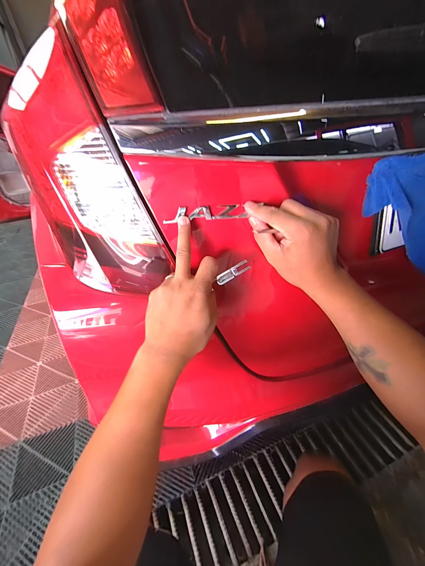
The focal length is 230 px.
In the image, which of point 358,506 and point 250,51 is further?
point 358,506

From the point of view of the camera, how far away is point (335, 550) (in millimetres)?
442

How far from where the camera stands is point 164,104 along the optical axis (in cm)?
29.0

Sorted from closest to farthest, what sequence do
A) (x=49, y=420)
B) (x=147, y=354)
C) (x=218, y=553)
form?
(x=147, y=354) < (x=218, y=553) < (x=49, y=420)

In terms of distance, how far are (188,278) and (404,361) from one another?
27.7 centimetres

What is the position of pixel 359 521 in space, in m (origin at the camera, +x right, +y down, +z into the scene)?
(0.292, 0.474, 0.473)

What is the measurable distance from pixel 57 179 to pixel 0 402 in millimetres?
1309

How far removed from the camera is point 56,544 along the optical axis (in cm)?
22.2

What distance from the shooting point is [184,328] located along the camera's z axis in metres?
0.290

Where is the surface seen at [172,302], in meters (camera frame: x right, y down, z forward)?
(-0.051, 0.024, 0.297)

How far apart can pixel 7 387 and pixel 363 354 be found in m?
1.530

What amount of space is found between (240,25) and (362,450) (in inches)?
49.71

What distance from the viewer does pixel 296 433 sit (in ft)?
3.101

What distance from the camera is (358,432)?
95.6 cm

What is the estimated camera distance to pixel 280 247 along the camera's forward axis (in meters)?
0.312

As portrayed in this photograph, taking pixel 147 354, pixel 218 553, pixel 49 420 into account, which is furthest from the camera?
pixel 49 420

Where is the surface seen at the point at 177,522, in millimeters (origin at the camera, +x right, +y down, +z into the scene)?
(-113, 779, 770)

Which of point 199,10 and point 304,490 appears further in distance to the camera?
point 304,490

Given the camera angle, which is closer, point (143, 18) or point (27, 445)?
point (143, 18)

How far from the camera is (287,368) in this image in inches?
22.91

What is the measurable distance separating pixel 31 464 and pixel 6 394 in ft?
1.231

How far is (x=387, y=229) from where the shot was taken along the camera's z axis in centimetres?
42.8

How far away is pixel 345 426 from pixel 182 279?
106.7 cm
